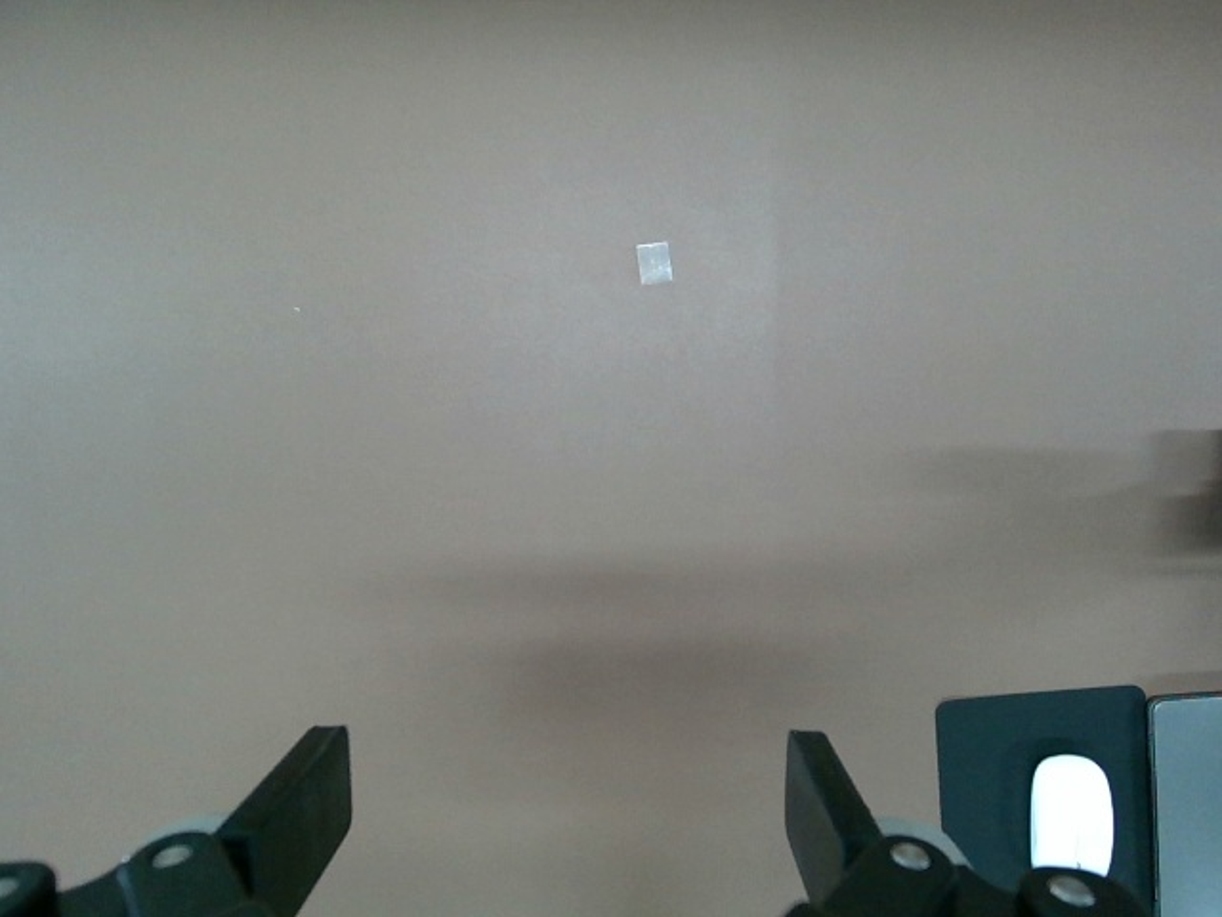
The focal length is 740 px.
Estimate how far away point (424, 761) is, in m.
0.605
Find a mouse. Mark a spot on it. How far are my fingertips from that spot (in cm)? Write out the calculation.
Where the fingertips would meet: at (570, 746), depth ~ 16.4 cm
Mouse: at (1072, 791), depth ~ 56.1 cm
Ahead = object depth - fingertip depth = 56.1 - 16.4 = 39.7 cm
Right of the fingertips ~ 35.8 cm
Down from the fingertips ~ 18.6 cm
Distance = sqrt(ahead**2 + right**2 + down**2) = sqrt(39.7**2 + 35.8**2 + 18.6**2) = 56.6 cm
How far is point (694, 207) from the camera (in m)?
0.553
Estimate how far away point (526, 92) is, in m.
0.549
